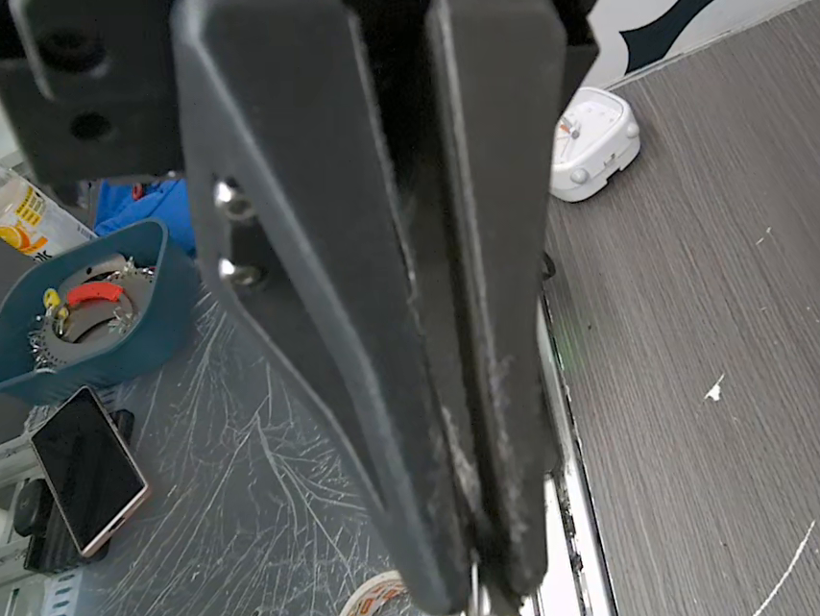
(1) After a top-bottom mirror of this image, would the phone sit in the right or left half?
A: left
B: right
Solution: A
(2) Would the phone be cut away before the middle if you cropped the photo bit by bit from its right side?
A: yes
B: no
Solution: B
